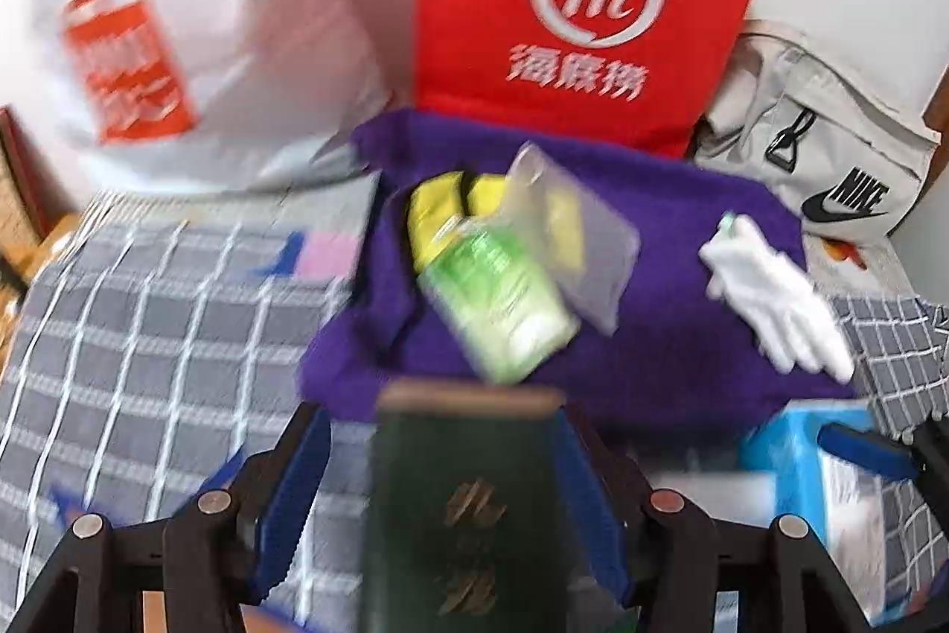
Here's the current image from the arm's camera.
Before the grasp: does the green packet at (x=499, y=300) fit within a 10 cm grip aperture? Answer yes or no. yes
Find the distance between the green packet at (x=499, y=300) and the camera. Close to 23.2 cm.
